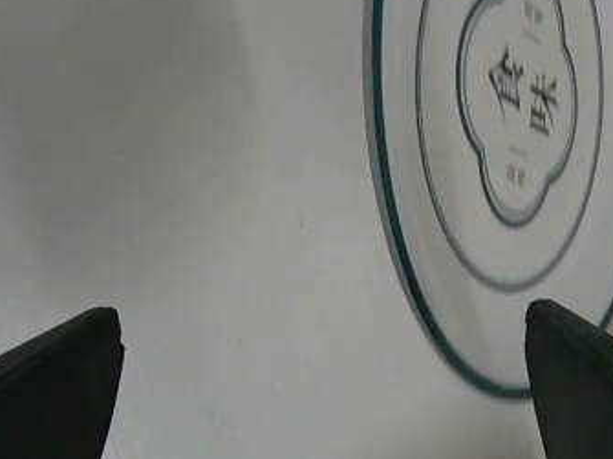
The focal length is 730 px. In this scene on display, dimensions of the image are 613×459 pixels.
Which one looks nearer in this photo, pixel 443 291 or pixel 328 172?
pixel 443 291

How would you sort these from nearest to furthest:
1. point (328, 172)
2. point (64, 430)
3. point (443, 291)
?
point (64, 430) → point (443, 291) → point (328, 172)

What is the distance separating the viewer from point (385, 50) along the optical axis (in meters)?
0.15

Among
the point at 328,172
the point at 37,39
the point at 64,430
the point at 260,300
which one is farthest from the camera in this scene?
the point at 328,172

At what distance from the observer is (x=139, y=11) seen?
385 mm

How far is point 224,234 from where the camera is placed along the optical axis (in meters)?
0.41

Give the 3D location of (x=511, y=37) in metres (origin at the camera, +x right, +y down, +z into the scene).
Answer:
(0.047, -0.044, 0.163)

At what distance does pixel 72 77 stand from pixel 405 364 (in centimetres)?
27.1

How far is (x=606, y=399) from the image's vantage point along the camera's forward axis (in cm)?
9.9

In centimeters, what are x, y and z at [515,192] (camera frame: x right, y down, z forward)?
(4.6, -0.8, 15.6)

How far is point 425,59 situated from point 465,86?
11 mm

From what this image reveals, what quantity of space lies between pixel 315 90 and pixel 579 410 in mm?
361

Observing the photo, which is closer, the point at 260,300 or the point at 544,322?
the point at 544,322

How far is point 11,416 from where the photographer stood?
103mm

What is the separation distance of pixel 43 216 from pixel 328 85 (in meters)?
0.20

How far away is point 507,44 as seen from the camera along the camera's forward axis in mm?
163

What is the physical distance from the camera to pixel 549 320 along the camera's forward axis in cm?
13.3

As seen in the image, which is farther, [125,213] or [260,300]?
[260,300]

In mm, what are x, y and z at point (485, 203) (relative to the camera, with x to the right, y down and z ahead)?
(39, -6, 154)

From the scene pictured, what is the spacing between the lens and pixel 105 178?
1.211 feet

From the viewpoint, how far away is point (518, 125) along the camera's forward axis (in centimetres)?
16.0

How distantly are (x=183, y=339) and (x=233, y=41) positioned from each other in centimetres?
17.1
